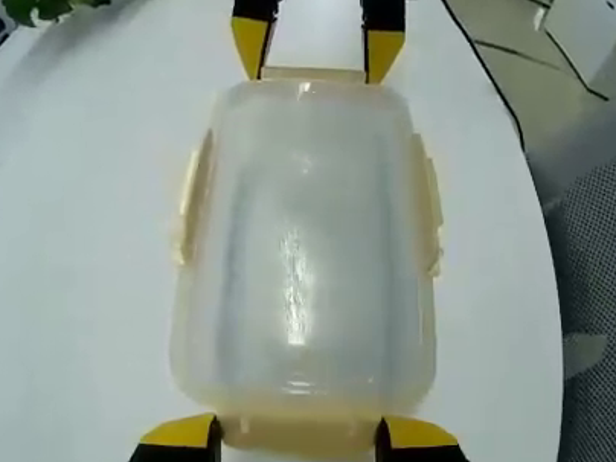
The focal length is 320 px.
<question>What's the depth to pixel column 113, row 93? Give it in cm. Answer in JSON.</question>
<answer>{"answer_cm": 30.0}</answer>
<question>How far away from the viewer does pixel column 110, row 272 sit? Give it in cm. Answer in JSON.</question>
<answer>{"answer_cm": 21.1}</answer>
<question>Depth of pixel column 166, row 441 from the viewer? Give it in cm. Answer in JSON.</question>
<answer>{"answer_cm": 7.7}</answer>
<question>Calculate the distance from pixel column 110, row 272 to pixel column 153, row 19. Give it in cm. Answer in JSON.</question>
<answer>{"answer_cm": 40.3}</answer>
<question>Who's closer to the camera, pixel column 450, row 151 or pixel column 153, row 19? Answer in JSON.</question>
<answer>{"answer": "pixel column 450, row 151"}</answer>
<question>distance from camera to pixel column 474, row 141? Give it in cm. Answer in JSON.</question>
<answer>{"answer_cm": 24.7}</answer>
